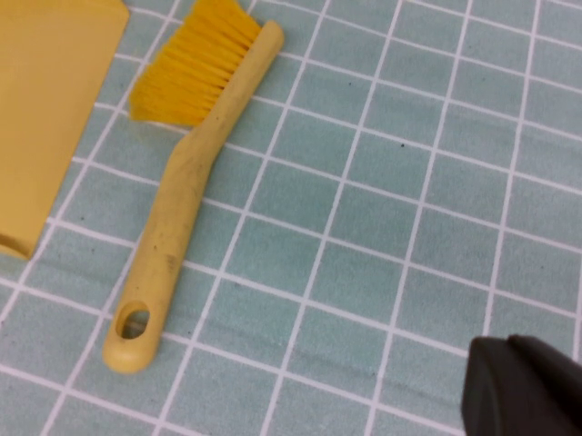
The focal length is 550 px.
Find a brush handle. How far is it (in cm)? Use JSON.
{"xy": [148, 290], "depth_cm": 27.6}
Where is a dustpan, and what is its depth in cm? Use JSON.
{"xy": [57, 43], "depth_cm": 36.0}
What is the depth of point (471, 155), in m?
0.348
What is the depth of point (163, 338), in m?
0.286
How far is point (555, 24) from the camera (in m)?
0.402
